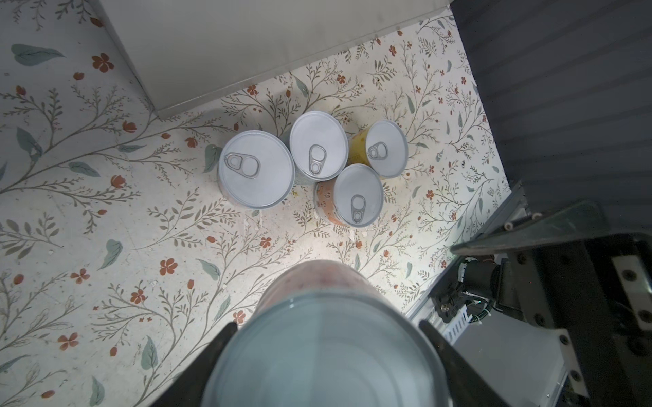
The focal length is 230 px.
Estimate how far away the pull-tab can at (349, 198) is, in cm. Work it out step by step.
Physical size: about 6.9 cm
Opposite edges: (337, 176), (365, 225)
Size in pixels = sqrt((365 - 337)^2 + (225 - 176)^2) = 56 px
Distance from the camera = focal length * physical size / size in pixels = 230 * 6.9 / 56 = 28.3 cm
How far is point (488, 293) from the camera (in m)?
0.41
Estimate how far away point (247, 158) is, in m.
0.23
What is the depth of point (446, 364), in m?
0.07
